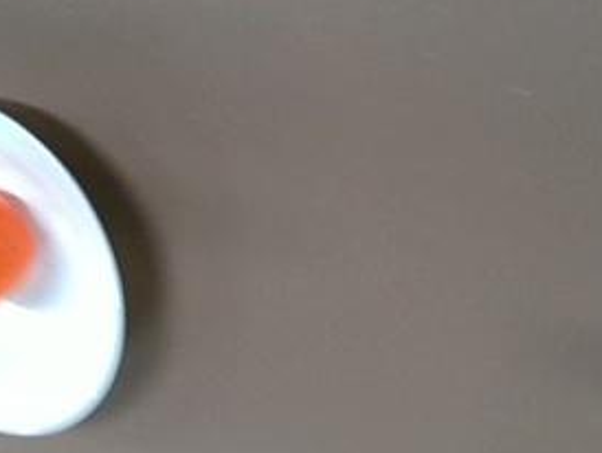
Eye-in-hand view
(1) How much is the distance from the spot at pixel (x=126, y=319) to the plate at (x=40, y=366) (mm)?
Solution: 74 millimetres
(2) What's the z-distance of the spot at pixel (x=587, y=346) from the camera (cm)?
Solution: 41.7 centimetres
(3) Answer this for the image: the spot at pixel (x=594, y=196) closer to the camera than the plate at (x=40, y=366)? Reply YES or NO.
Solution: YES
